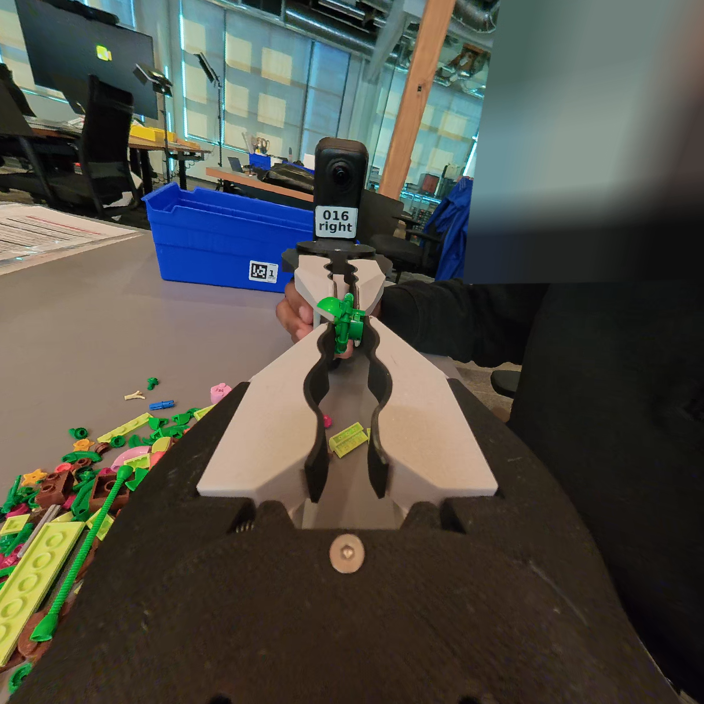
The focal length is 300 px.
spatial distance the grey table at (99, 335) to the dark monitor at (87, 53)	6.21 m.
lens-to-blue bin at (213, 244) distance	0.40 m.
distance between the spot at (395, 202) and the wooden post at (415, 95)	0.75 m.
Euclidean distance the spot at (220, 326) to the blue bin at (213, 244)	0.13 m.
